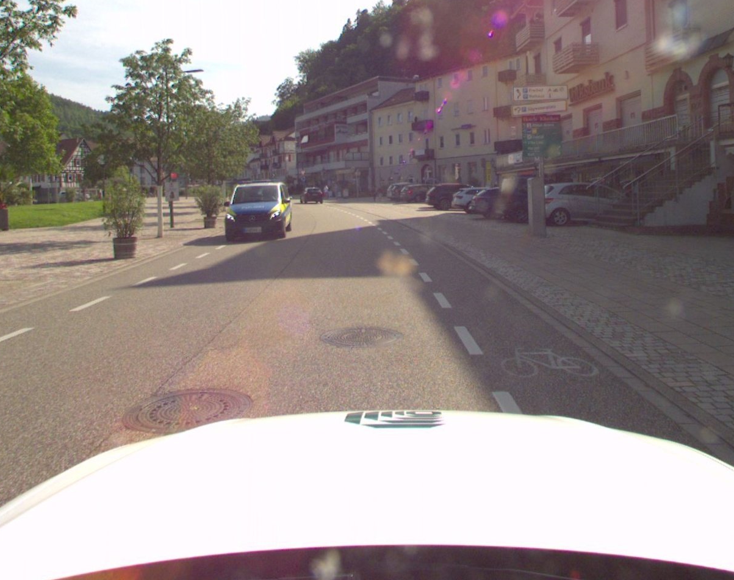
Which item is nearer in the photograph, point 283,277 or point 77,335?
point 77,335

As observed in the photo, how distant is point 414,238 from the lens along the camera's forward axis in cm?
1829

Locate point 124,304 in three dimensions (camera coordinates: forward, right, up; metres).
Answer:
(8.70, -3.43, -0.16)

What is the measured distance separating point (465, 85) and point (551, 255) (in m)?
58.7

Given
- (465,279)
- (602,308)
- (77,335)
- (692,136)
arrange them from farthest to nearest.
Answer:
(692,136), (465,279), (602,308), (77,335)

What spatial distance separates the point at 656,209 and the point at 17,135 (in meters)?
16.1

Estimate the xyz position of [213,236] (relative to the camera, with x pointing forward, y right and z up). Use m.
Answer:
(22.46, -5.75, 2.03)

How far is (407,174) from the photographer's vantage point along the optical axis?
255 feet

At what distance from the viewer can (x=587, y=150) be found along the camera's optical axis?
2610 centimetres

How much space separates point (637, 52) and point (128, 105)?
21747 mm

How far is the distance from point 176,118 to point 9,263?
776 centimetres

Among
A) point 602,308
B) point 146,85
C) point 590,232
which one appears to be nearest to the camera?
point 602,308

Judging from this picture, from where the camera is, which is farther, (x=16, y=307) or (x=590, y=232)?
(x=590, y=232)

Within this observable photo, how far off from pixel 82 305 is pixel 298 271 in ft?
12.3

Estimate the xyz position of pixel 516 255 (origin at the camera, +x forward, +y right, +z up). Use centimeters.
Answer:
(1304, 332, 78)

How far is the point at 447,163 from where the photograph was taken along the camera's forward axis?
231 feet

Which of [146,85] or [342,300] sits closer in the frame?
[342,300]

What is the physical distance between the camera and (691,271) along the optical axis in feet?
31.9

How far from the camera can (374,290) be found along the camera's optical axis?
9.09 meters

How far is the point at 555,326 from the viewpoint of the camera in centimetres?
663

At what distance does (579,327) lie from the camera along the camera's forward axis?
6.49 metres

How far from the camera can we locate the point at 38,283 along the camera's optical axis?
1136 centimetres

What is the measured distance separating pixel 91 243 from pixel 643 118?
23117 millimetres
